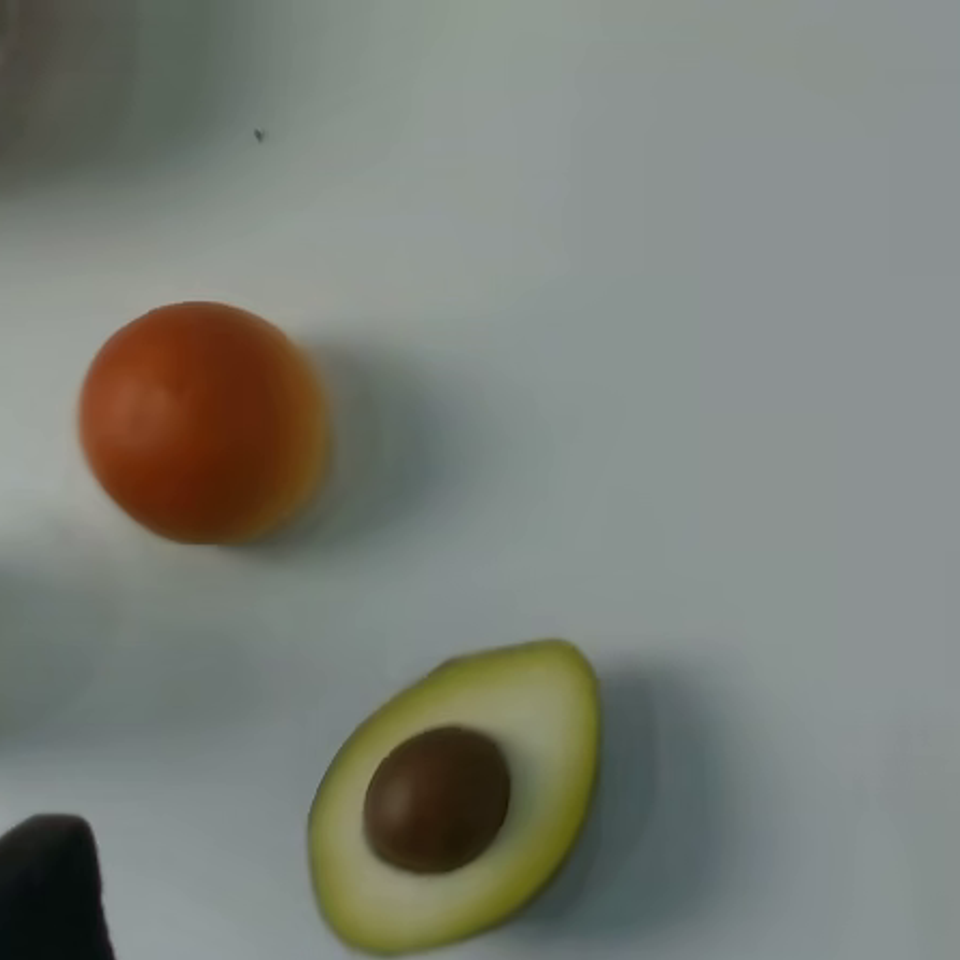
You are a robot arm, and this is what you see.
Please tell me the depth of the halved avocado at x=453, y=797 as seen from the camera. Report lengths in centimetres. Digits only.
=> 31.9
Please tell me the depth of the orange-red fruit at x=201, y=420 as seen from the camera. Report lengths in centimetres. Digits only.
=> 33.4
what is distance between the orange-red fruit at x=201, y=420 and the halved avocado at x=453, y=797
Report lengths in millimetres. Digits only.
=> 114
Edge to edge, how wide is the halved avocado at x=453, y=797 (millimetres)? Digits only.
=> 63
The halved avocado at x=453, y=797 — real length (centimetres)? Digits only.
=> 9.0
